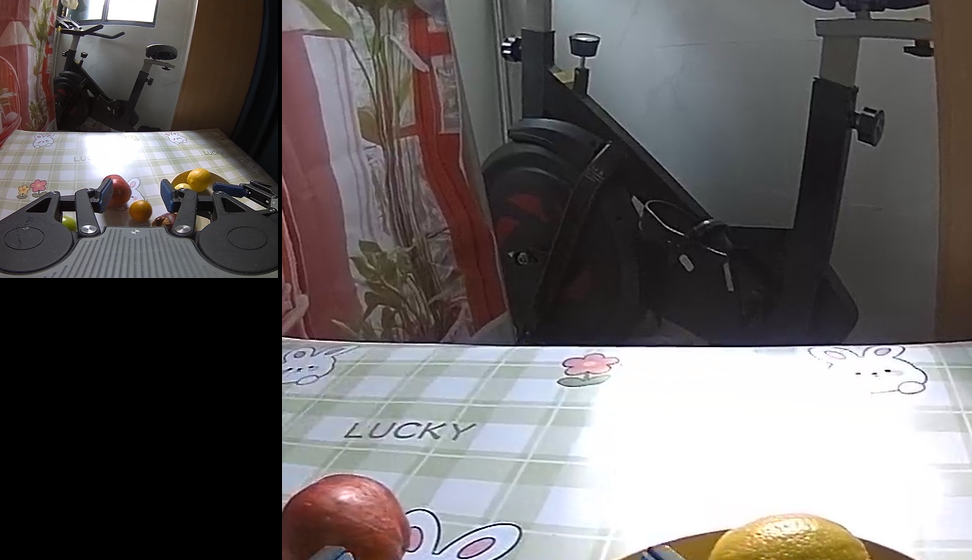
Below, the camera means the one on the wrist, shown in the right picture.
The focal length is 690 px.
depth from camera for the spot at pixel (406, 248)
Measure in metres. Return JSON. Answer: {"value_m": 1.110}
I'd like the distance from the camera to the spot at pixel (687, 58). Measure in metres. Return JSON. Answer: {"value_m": 1.376}
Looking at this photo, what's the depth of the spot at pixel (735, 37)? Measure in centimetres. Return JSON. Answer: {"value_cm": 130.0}
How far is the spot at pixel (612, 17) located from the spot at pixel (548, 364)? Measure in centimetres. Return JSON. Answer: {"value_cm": 110.9}
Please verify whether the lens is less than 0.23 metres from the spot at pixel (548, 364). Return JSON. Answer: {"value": false}
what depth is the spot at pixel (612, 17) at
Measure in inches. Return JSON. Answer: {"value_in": 56.3}
